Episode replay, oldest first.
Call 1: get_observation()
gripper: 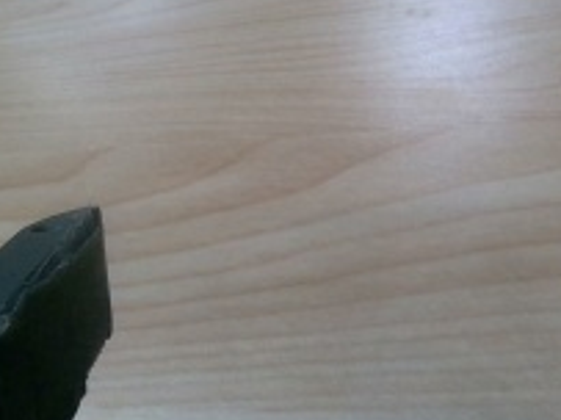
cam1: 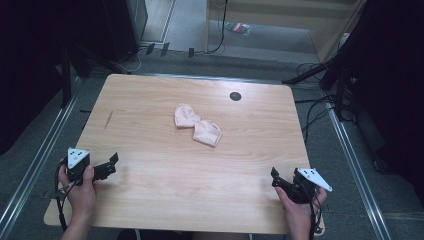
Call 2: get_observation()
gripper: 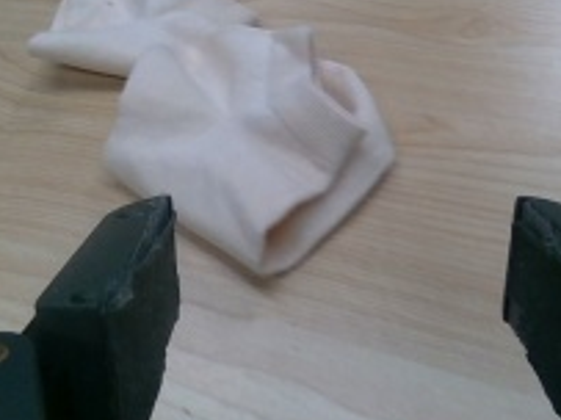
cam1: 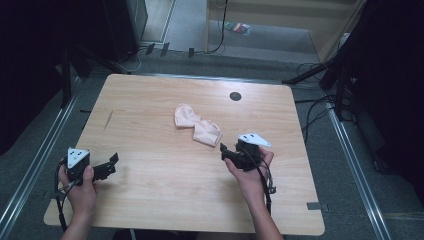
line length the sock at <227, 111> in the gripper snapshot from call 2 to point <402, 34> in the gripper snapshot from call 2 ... 9 cm
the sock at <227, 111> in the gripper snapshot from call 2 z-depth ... 22 cm
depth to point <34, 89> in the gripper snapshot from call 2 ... 28 cm
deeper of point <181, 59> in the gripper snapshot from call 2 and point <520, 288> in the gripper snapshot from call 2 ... Point <181, 59> in the gripper snapshot from call 2
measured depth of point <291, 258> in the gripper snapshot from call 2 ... 20 cm
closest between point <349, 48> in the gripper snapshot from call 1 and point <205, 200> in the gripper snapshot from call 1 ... Point <205, 200> in the gripper snapshot from call 1
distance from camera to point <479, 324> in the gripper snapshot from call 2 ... 18 cm
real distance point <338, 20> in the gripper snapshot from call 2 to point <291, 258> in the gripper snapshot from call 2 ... 13 cm
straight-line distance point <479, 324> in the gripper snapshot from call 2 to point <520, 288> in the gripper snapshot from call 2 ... 9 cm
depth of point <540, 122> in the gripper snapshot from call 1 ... 17 cm
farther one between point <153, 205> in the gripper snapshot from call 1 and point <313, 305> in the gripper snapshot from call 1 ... Point <153, 205> in the gripper snapshot from call 1
